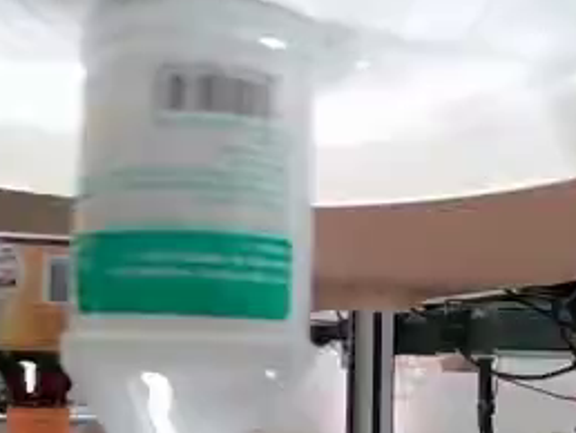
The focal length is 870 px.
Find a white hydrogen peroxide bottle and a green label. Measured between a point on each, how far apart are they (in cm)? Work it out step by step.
White hydrogen peroxide bottle: pixel (186, 342), depth: about 13.9 cm
Green label: pixel (130, 271), depth: about 13.9 cm
Offset across the image: about 1.5 cm
Depth offset = 13.9 - 13.9 = 0.0 cm
Distance = sqrt(offset across the image^2 + depth offset^2) = sqrt(1.5^2 + 0.0^2) = 1.5 cm
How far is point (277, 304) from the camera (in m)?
0.144
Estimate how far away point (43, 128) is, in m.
0.201
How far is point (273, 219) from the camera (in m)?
0.145
